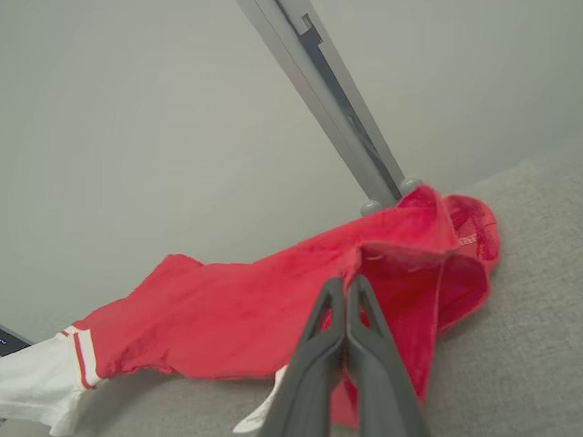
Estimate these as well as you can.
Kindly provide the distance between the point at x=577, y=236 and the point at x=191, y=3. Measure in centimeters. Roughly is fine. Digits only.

48

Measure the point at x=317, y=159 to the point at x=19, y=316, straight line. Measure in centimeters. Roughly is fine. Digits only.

84

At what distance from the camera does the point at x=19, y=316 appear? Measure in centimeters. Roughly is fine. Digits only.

88

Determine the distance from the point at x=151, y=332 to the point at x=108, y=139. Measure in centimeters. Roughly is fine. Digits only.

43

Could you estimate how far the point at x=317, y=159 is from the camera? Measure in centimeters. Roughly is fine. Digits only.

54

